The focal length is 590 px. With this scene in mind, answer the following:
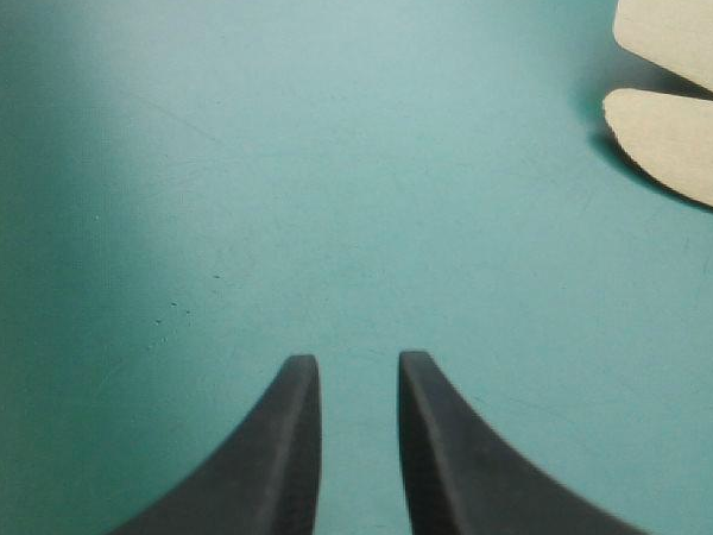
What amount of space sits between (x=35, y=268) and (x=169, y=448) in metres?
0.15

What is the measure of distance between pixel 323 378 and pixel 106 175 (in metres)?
0.22

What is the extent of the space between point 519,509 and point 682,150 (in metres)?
0.40

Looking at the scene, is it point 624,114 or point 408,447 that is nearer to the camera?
point 408,447

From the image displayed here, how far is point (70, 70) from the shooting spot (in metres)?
0.48

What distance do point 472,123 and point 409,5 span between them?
0.18 meters

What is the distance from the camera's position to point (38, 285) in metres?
0.35

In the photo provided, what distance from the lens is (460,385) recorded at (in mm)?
324

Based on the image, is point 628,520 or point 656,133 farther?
point 656,133

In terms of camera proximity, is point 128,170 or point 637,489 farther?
point 128,170

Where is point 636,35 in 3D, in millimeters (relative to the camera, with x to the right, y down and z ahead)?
(200, -167, 418)

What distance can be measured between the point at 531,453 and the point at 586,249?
149 millimetres

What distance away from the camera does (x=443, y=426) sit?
3.45 inches

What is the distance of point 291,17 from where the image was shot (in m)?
0.55

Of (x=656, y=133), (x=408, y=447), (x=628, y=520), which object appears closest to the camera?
(x=408, y=447)

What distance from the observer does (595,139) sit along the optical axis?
1.500 feet

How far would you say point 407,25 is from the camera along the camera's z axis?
21.51 inches

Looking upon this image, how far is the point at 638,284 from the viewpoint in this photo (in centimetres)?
37.2

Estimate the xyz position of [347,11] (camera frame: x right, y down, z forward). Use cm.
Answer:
(-0.9, -24.8, 55.9)

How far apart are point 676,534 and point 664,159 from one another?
0.794 ft

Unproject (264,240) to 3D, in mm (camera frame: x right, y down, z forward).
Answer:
(-60, -18, 382)

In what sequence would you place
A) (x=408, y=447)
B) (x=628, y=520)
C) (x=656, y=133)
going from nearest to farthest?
(x=408, y=447), (x=628, y=520), (x=656, y=133)

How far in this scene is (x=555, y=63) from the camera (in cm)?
52.0
